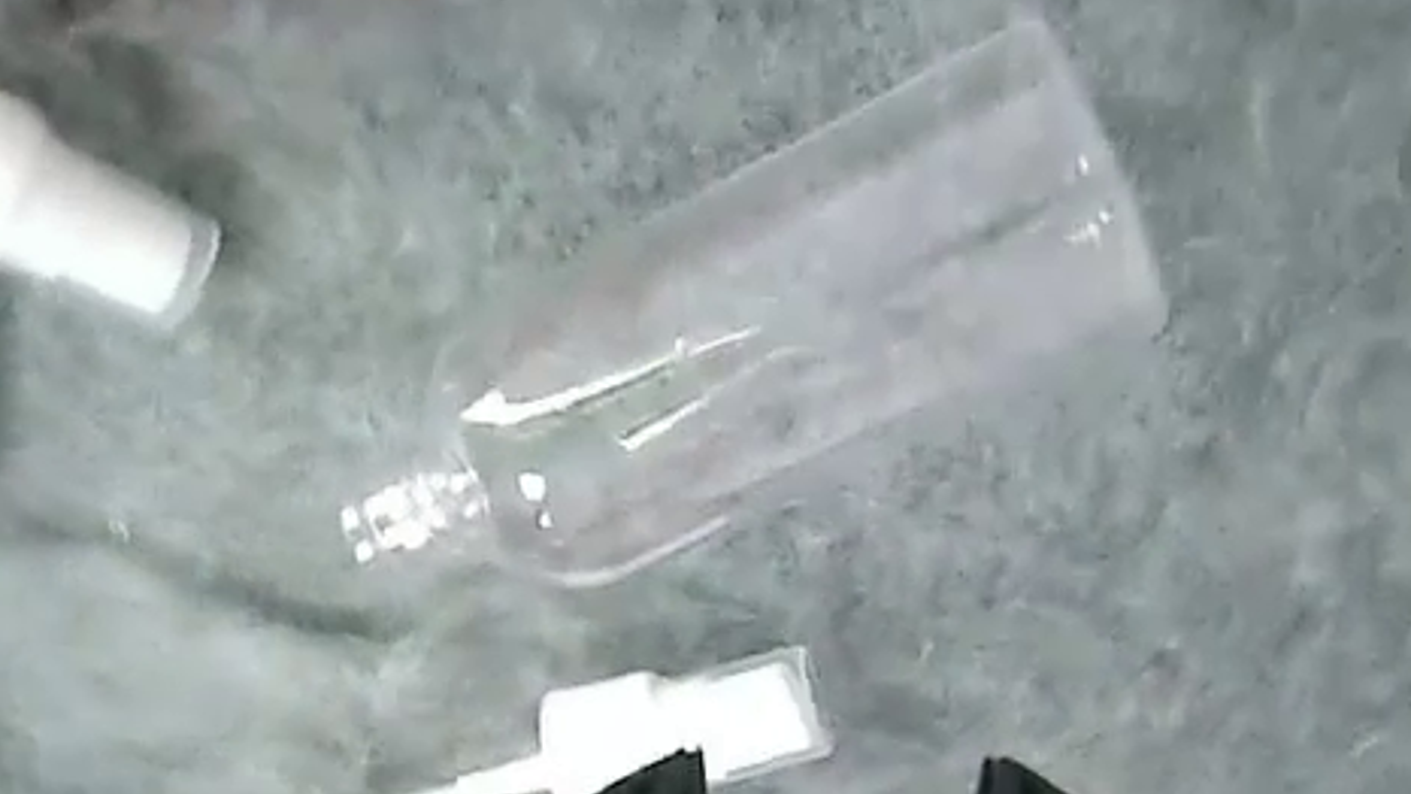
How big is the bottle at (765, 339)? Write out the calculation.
Actual span ≈ 13.0 cm
Edges: (350, 547), (1116, 164)
Span in pixels = √((1116 - 350)² + (547 - 164)²) = 856 px
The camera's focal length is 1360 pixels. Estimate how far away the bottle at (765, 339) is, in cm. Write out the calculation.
Distance from the camera = focal length · actual span / span in pixels = 1360 · 13.0 / 856 = 20.7 cm
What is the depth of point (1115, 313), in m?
0.20
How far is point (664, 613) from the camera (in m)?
0.22
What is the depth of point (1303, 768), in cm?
22.4
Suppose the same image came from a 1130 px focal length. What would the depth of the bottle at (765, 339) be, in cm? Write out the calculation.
Distance from the camera = focal length · actual span / span in pixels = 1130 · 13.0 / 856 = 17.2 cm
